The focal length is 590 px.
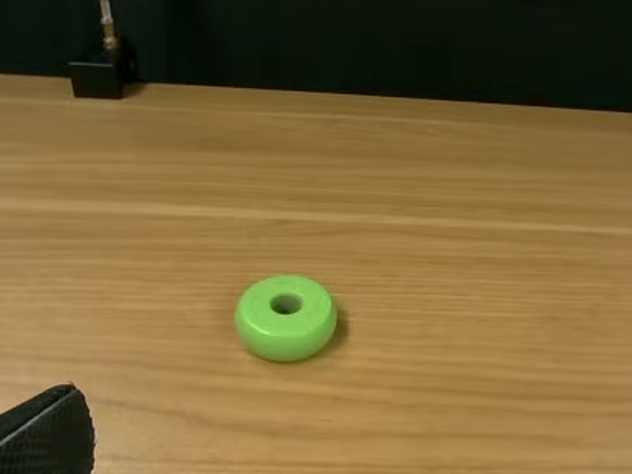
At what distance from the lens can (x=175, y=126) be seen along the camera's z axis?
53.4cm

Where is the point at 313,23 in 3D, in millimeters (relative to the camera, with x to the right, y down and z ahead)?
(-2, -244, 663)

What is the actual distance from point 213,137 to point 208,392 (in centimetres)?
27.6

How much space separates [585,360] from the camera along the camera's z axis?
311 mm

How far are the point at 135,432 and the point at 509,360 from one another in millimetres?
188

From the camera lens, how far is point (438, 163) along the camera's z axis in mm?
491

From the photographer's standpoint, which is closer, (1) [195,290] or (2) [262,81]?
(1) [195,290]

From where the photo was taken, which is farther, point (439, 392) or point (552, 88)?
point (552, 88)

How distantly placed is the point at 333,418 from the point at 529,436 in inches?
3.63

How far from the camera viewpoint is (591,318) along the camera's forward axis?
339 mm

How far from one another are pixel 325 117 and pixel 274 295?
0.908 ft

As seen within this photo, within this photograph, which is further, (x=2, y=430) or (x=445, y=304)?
(x=445, y=304)

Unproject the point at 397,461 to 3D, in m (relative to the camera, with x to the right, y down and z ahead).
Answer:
(0.036, 0.099, 0.264)

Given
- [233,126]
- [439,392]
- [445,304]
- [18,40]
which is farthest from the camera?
[18,40]

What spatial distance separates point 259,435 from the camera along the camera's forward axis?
0.28 meters

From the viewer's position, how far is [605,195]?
1.491 ft

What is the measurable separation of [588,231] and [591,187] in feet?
0.22

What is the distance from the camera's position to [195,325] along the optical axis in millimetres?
332

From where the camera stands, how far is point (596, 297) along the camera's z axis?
0.35 m

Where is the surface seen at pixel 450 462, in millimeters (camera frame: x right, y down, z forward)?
(60, 100, 263)

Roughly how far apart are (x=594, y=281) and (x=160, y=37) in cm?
55.6

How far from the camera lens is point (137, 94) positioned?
1.934 feet

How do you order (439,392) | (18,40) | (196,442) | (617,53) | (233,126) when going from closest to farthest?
(196,442), (439,392), (233,126), (617,53), (18,40)
